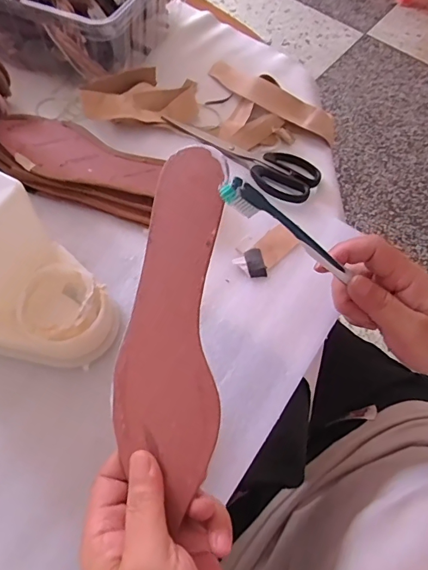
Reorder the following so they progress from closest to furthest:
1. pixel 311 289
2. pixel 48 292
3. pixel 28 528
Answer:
pixel 28 528 < pixel 48 292 < pixel 311 289

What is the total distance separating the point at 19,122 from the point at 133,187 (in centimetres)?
16.0

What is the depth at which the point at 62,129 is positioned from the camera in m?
0.460

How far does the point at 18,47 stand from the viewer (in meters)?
0.516

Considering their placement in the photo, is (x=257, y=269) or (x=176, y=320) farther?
(x=257, y=269)

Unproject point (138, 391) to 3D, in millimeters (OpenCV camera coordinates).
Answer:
(-49, 70, 276)

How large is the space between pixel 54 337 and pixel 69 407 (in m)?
0.063

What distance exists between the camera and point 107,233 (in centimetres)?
42.7

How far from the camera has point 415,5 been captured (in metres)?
1.913

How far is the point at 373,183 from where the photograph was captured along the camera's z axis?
4.605ft

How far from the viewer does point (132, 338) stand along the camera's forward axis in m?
0.284

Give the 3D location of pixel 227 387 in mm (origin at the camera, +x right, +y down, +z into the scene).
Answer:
(11, 87, 356)

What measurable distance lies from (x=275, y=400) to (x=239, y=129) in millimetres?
326

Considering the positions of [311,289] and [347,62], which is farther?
[347,62]

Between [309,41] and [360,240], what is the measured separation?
5.498 feet

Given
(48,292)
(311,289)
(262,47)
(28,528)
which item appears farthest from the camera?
(262,47)

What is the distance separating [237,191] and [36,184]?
26.2 cm

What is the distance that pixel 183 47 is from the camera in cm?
57.3

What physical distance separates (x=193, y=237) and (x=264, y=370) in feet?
0.484

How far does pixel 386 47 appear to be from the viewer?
5.598ft

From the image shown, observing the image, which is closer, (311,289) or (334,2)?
(311,289)

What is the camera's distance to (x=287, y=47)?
1665mm

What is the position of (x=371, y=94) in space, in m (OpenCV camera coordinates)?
(0.595, -0.719, 1.594)
